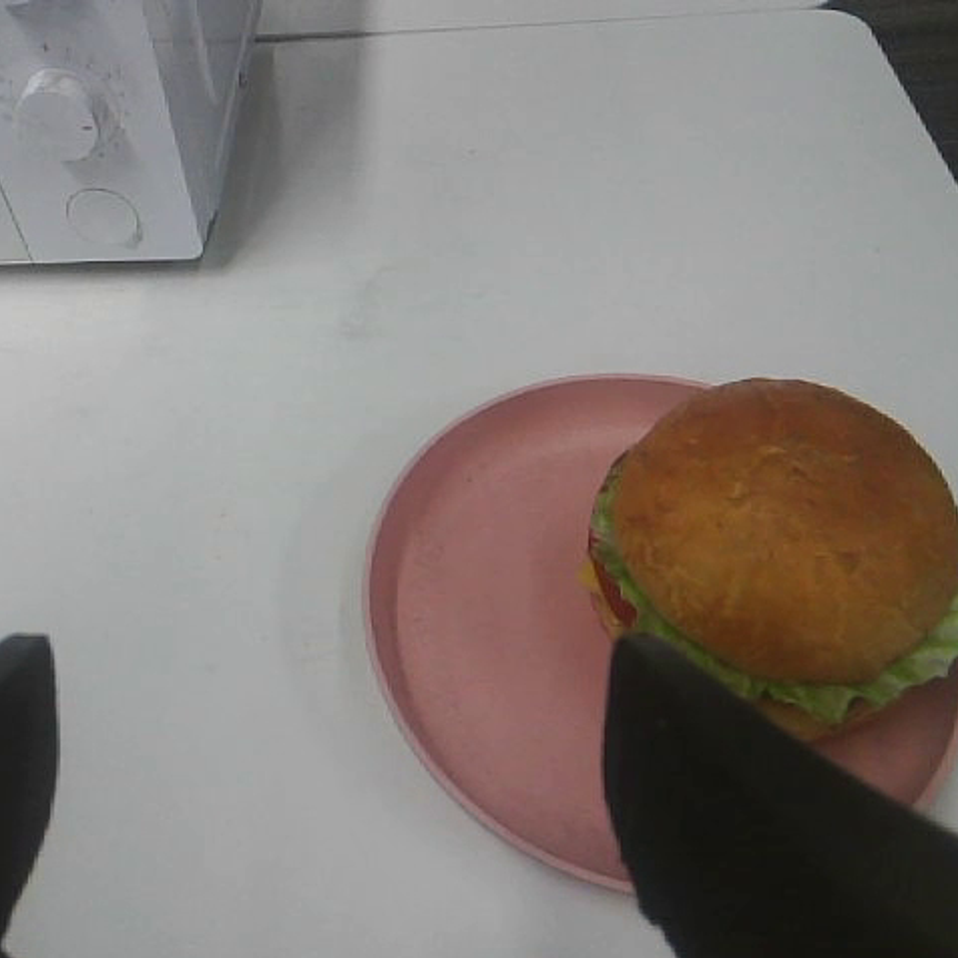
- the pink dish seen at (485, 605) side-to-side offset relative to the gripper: Right: 2.5 inches
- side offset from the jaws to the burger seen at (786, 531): Right: 5.3 inches
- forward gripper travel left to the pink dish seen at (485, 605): 9.3 inches
